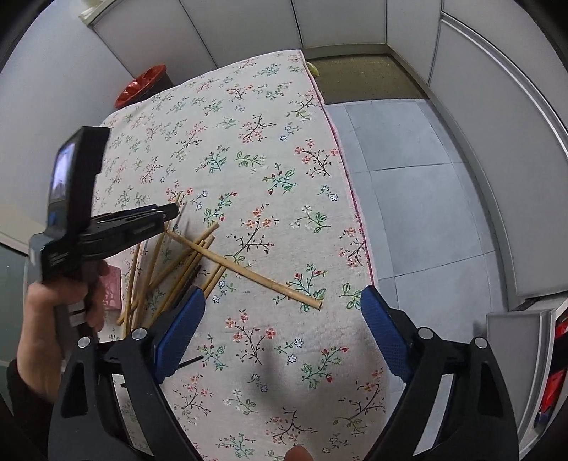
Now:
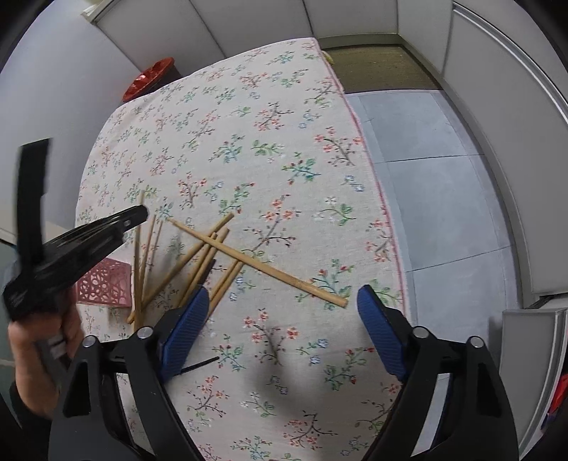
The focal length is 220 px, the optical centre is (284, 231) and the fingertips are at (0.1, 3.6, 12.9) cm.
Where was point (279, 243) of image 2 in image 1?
[258, 249]
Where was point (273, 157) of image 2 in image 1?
[255, 168]
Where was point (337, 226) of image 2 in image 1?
[312, 233]
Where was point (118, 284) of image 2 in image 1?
[108, 287]
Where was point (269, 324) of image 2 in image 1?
[249, 324]
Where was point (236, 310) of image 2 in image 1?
[218, 312]
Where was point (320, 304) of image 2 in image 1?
[295, 306]
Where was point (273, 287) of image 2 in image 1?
[252, 289]
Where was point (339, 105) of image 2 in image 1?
[319, 118]
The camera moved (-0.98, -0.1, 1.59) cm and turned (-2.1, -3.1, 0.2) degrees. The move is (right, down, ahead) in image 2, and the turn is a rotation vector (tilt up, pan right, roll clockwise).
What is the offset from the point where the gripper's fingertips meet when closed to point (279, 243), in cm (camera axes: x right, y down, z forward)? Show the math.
Same point in image 1: (258, 249)
Lens distortion: small
With the camera's turn undone = (258, 249) rotated by (2.1, 3.1, -0.2) degrees = (270, 241)
Parallax in x = 270 - 279 = -9 px, too small to triangulate
Estimated depth ≈ 21.6 cm
Right of the camera = (x - centre x) * depth / focal length = (279 - 284) * 21.6 / 220 = -0.5 cm
Down from the camera = (y - centre y) * depth / focal length = (243 - 231) * 21.6 / 220 = 1.2 cm
From the fingertips = (right, down, depth) - fingertips = (-0.5, 1.2, 21.6) - (0.1, 3.6, 12.9) = (-0.6, -2.4, 8.7) cm
Is that point where the fingertips would close? no
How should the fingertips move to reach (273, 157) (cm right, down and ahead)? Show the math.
Same point in image 1: (255, 168)
Lens distortion: small
With the camera's turn undone = (255, 168) rotated by (2.1, 3.1, -0.2) degrees = (267, 160)
Parallax in x = 267 - 273 = -6 px, too small to triangulate
Estimated depth ≈ 24.9 cm
Right of the camera ≈ -1.2 cm
Down from the camera ≈ -8.8 cm
From the fingertips = (right, down, depth) - fingertips = (-1.2, -8.8, 24.9) - (0.1, 3.6, 12.9) = (-1.3, -12.4, 12.0) cm
Is that point where the fingertips would close? no
